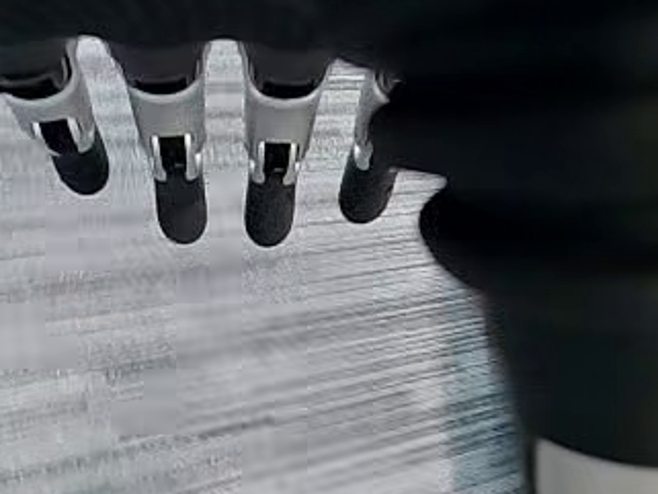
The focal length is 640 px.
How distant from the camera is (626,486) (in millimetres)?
70

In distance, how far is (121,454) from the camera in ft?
1.71

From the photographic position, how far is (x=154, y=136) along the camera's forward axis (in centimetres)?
15.7

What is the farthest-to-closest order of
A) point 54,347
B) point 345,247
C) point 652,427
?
1. point 345,247
2. point 54,347
3. point 652,427

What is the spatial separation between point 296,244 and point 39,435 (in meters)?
0.30

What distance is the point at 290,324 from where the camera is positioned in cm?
62.0

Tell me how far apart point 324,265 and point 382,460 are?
207mm

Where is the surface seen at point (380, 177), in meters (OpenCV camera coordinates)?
(0.013, -0.018, 0.183)

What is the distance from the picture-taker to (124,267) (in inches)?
21.99

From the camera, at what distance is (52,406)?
1.661ft

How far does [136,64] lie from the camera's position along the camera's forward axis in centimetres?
12.3

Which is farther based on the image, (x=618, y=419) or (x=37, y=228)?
(x=37, y=228)

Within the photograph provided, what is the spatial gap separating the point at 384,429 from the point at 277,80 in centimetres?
54.3

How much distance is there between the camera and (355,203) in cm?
19.9

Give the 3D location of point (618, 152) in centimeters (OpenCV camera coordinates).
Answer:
(2.2, -0.7, 5.4)

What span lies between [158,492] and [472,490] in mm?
344

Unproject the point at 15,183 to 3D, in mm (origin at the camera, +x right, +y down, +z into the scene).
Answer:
(-264, -54, 535)

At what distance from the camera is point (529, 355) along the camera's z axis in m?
0.07

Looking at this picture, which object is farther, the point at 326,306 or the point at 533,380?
the point at 326,306

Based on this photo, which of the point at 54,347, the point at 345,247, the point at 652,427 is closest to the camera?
the point at 652,427

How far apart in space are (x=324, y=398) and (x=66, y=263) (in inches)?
10.76
